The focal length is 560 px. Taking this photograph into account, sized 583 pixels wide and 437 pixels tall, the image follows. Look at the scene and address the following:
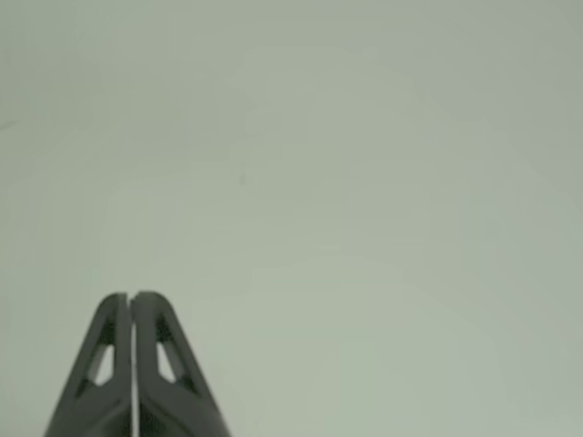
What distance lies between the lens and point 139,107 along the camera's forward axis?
0.537 m

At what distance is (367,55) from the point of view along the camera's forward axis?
0.571 meters

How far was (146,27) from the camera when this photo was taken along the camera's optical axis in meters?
0.507

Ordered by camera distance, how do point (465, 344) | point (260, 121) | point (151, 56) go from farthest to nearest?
point (465, 344) → point (260, 121) → point (151, 56)

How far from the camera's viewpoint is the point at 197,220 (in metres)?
0.605

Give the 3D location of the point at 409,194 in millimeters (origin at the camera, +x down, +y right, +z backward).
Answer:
(-23, 117, -650)

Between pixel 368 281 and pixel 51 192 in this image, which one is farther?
pixel 368 281

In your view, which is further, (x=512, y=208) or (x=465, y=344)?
(x=465, y=344)

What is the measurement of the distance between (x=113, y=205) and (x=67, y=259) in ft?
0.279

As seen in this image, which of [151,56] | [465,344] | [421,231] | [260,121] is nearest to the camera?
[151,56]

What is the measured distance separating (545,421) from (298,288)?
0.416 m

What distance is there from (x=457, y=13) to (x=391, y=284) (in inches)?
11.37

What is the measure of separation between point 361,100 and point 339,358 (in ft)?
1.055

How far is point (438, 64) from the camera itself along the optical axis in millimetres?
592

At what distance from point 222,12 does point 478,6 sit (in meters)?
0.227

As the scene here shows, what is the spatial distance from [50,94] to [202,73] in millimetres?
147

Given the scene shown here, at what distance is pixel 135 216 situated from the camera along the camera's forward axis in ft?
1.923

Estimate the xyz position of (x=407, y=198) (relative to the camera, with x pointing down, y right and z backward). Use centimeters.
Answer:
(-2.0, 11.6, -65.2)

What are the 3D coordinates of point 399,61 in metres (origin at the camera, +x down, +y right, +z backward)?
(-0.144, 0.094, -0.582)

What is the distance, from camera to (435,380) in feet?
2.559

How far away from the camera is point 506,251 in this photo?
2.324 feet

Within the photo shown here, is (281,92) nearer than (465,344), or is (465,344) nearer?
(281,92)

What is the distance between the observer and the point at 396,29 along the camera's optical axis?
567 millimetres
